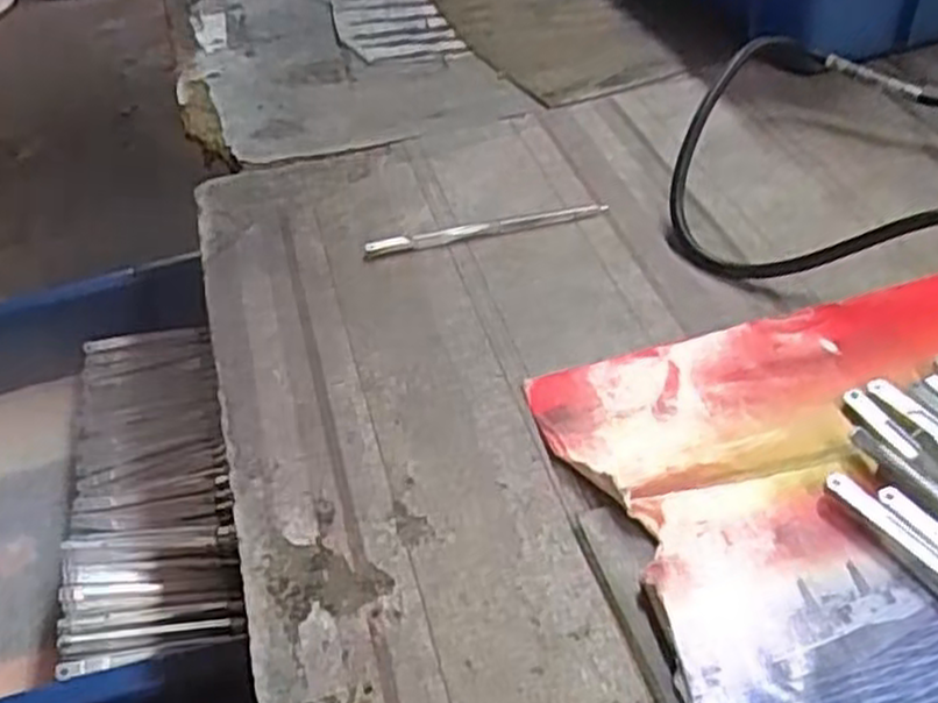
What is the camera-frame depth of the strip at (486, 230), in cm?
40.6
